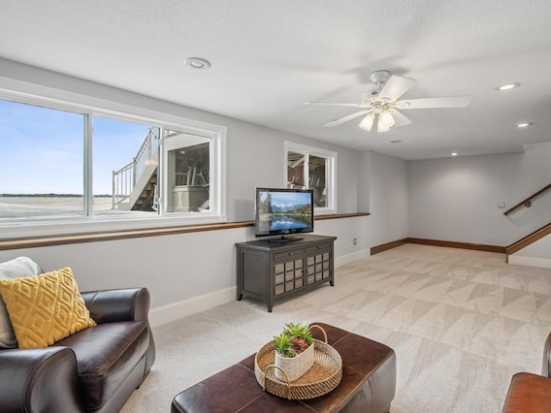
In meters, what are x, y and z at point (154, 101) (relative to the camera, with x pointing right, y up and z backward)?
(-1.27, 1.11, -3.16)

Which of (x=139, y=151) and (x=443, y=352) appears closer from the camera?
(x=443, y=352)

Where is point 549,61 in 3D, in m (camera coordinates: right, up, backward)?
(2.08, 1.10, -2.18)

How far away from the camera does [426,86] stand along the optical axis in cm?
267

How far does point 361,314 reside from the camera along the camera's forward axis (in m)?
3.21

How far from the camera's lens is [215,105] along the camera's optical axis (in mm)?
3319

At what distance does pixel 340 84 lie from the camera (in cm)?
267

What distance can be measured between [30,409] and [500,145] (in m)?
7.20

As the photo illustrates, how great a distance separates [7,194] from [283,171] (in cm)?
314

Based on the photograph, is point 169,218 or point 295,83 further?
point 169,218

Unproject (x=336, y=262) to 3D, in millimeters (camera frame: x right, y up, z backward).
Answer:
(1127, -1030, -5429)

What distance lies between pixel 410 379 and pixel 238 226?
2409mm

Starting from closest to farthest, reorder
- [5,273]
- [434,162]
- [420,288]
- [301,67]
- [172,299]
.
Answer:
[5,273], [301,67], [172,299], [420,288], [434,162]

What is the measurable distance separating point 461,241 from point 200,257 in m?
6.51

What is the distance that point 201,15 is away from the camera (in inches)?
67.9

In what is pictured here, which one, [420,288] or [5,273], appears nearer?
[5,273]

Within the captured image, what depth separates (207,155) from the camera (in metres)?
3.79

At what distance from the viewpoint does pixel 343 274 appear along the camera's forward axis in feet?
16.0

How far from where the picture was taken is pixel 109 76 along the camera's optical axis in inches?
102

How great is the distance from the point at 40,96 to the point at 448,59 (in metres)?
3.25

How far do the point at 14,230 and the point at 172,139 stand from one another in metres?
1.68

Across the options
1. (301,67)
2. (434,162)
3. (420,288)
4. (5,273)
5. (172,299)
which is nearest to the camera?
(5,273)
